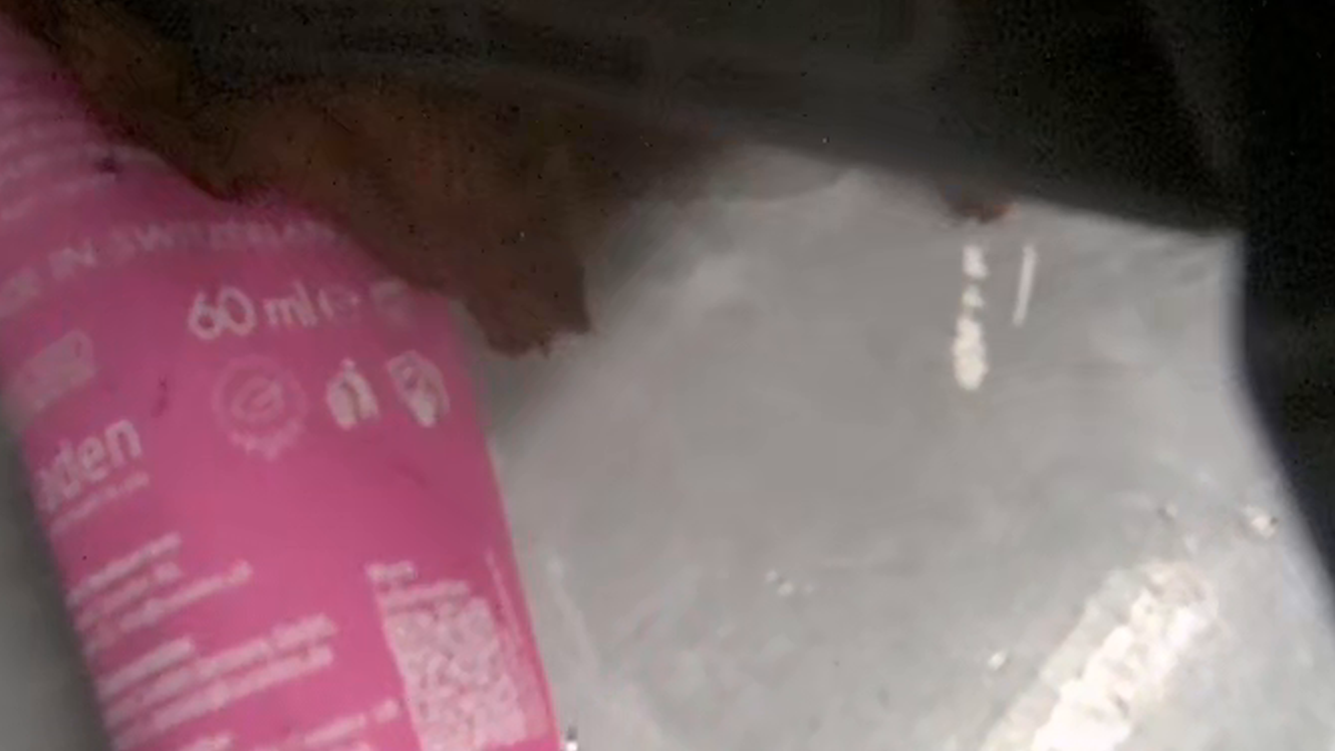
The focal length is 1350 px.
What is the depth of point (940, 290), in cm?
12.2
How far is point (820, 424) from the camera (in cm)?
11.9
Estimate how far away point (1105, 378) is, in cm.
12.2
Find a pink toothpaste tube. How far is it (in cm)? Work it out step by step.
Pixel: (288, 545)
Edges: (93, 695), (519, 570)
Span in pixels = sqrt((519 - 93)^2 + (695 - 570)^2) = 444 px
Actual span ≈ 3.2 cm
Distance from the camera = focal length * actual span / span in pixels = 1350 * 3.2 / 444 = 9.7 cm
